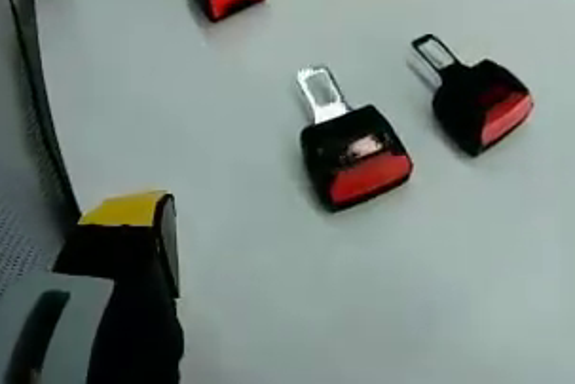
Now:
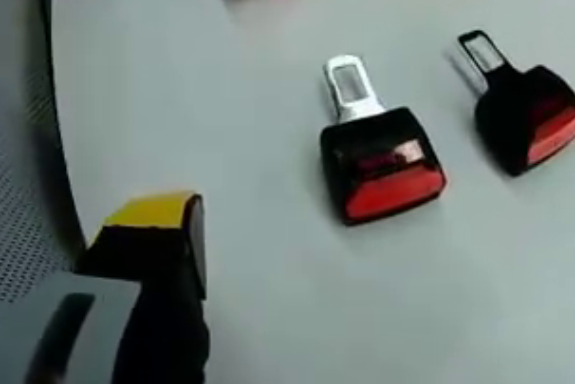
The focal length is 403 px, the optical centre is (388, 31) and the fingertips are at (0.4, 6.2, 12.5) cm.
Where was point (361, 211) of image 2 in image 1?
[342, 198]
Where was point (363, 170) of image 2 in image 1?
[340, 162]
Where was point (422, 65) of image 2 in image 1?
[383, 68]
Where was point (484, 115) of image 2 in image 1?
[441, 106]
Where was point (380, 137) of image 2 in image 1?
[352, 133]
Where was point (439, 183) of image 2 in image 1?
[407, 168]
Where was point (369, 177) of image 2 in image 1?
[345, 168]
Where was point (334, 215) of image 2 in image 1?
[318, 203]
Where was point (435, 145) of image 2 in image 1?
[401, 136]
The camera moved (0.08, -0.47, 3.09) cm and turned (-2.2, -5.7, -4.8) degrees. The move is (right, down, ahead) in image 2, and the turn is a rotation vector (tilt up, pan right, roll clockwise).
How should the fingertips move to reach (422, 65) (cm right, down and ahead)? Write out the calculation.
Same point in image 1: (383, 68)
Lens distortion: small
Without the rotation = (383, 68) rotated by (2.2, 5.7, 4.8) degrees = (421, 54)
Shift in y = 54 − 65 = -11 px
Pixels from centre = 54 − 31 = 23 px
Depth = (focal length × move down − pixels from centre × move ahead) / shift = (403 × (-0.47) − 23 × 3.09) / (-11) = (-189.41 − 71.07) / (-11) = -260.48 / (-11) = 23.7 cm
Right of the camera = (x − centre x) × depth / focal length = (422 − 388) × 23.7 / 403 = 2.0 cm
Down from the camera = (y − centre y) × depth / focal length = (65 − 31) × 23.7 / 403 = 2.0 cm
Offset = (right, down, depth) − fingertips = (2.0, 2.0, 23.7) − (0.4, 6.2, 12.5) = (1.6, -4.2, 11.2) cm
Is that point where the fingertips would close? no
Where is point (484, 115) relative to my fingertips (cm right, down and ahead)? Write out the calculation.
Same point in image 1: (441, 106)
Lens distortion: small
Without the rotation = (441, 106) rotated by (2.2, 5.7, 4.8) degrees = (476, 97)
Shift in y = 97 − 115 = -18 px
Pixels from centre = 97 − 31 = 66 px
Depth = (focal length × move down − pixels from centre × move ahead) / shift = (403 × (-0.47) − 66 × 3.09) / (-18) = (-189.41 − 203.94) / (-18) = -393.35 / (-18) = 21.9 cm
Right of the camera ≈ 5.4 cm
Down from the camera ≈ 4.7 cm
Offset = (right, down, depth) − fingertips = (5.4, 4.7, 21.9) − (0.4, 6.2, 12.5) = (5.0, -1.5, 9.4) cm
Is that point where the fingertips would close? no
